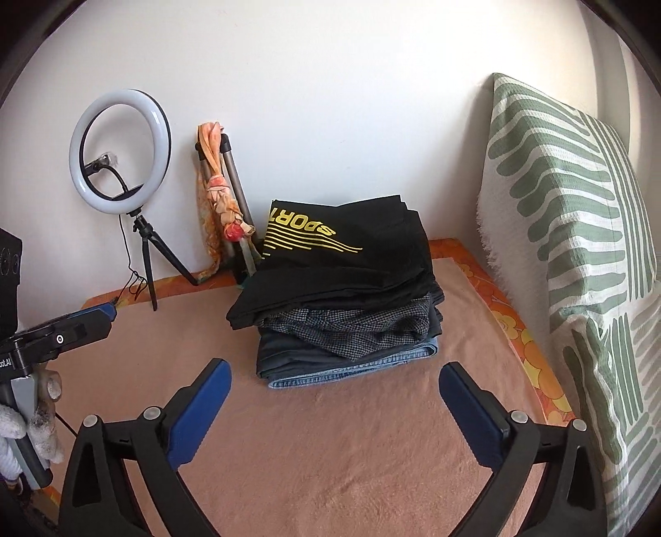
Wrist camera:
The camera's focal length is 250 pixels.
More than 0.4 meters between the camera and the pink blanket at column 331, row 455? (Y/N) N.
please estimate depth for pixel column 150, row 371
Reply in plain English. About 0.343 meters.
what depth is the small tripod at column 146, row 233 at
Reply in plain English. I'd say 0.414 meters.
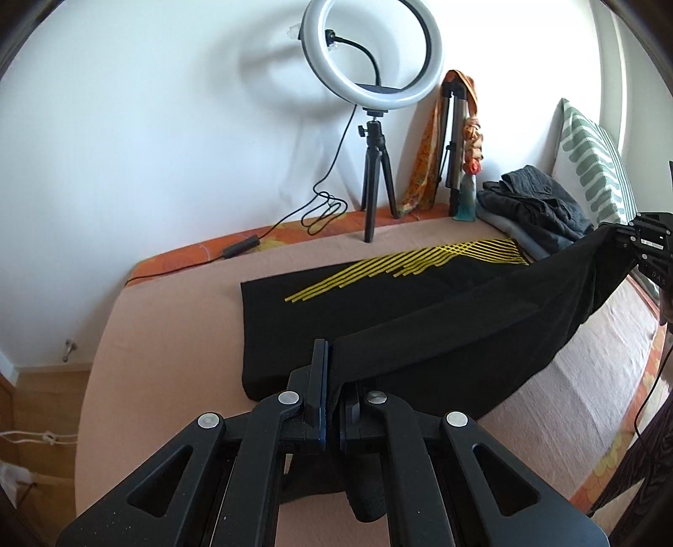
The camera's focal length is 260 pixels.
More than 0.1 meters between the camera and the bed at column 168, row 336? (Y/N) Y.
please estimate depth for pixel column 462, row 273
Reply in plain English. About 0.353 meters.
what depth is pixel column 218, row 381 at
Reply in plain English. I'd say 0.245 meters.
